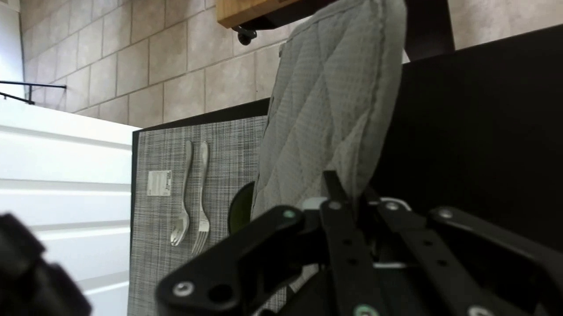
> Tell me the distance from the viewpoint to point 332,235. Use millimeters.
100 mm
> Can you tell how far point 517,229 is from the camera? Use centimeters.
30.8 cm
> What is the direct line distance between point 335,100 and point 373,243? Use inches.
3.2 in
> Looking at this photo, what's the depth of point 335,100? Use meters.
0.174 m
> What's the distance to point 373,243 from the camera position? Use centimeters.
13.0 cm
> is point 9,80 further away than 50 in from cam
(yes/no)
yes
